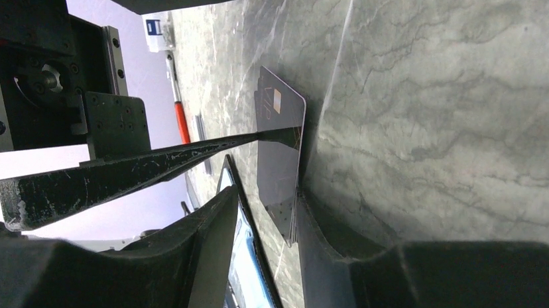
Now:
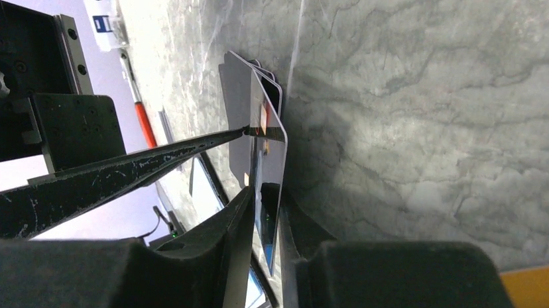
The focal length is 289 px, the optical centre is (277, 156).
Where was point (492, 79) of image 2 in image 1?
[517, 176]
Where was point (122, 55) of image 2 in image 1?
[169, 57]
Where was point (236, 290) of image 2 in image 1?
on the gripper
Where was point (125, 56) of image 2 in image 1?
[171, 57]
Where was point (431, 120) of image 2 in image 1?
[452, 197]
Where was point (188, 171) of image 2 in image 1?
[217, 176]
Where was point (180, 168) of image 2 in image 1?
[209, 171]
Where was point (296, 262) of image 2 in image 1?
on the gripper
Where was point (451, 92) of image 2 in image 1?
[474, 176]
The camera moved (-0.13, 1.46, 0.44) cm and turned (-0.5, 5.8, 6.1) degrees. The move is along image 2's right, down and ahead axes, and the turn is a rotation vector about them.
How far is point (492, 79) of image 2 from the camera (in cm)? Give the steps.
Same point in image 1: (517, 176)
Lens distortion: small
Without the rotation = (517, 176) rotated by (0.5, -5.8, -6.1) degrees = (472, 150)
Parallax in y = 150 − 79 = 71 px
Pixels from centre = 150 − 156 = -6 px
Depth = (focal length × move down − pixels from centre × move ahead) / parallax = (289 × 1.46 − (-6) × 0.44) / 71 = (421.94 − (-2.64)) / 71 = 424.58 / 71 = 6.0 cm
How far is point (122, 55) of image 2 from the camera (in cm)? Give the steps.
Same point in image 1: (169, 57)
Lens distortion: small
Without the rotation = (169, 57) rotated by (0.5, -5.8, -6.1) degrees = (123, 64)
Parallax in y = 64 − 55 = 9 px, too small to triangulate
Estimated depth ≈ 57.9 cm
